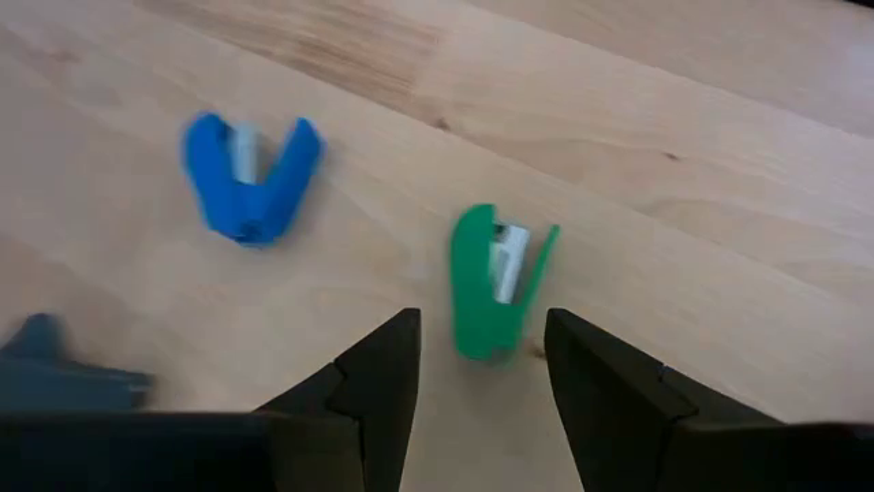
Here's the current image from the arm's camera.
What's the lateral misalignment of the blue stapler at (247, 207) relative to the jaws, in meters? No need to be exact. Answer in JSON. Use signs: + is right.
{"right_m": -0.06}

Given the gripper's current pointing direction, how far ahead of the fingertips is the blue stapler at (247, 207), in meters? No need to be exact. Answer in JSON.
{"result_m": 0.02}

